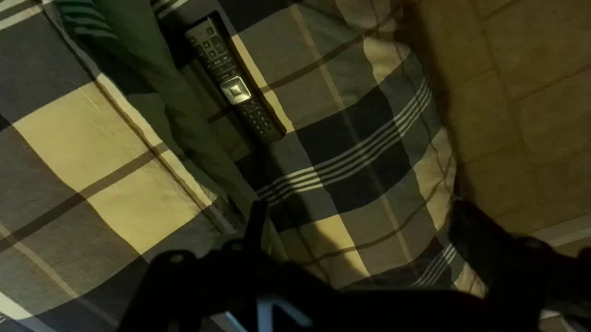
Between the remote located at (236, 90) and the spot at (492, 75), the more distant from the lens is the spot at (492, 75).
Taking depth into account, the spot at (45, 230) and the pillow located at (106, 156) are 9 cm apart.
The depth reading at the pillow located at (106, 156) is 30 cm.
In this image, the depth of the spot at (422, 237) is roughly 61 cm.
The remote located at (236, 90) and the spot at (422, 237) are 42 cm apart.
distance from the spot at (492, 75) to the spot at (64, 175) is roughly 126 cm
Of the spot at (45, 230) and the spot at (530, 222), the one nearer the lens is the spot at (45, 230).
